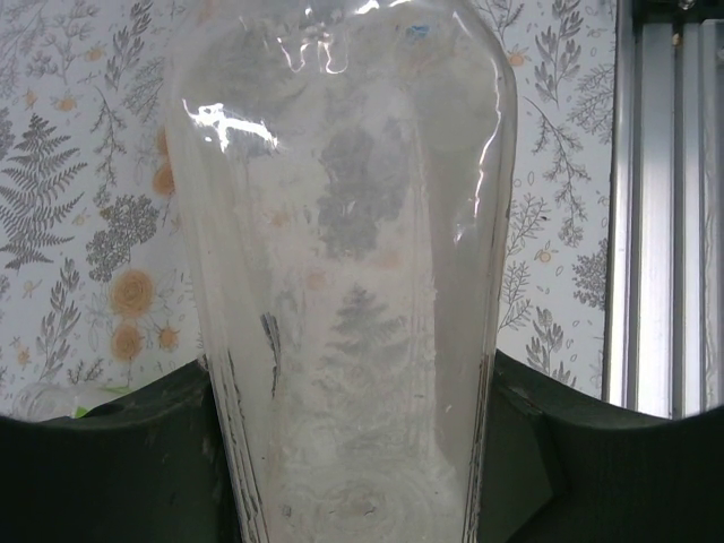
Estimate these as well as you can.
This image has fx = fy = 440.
depth to pixel <518, 447> (cm)	7.1
lens-to-pixel <655, 140> distance (cm)	34.0
lens-to-pixel <634, 301> distance (cm)	31.9
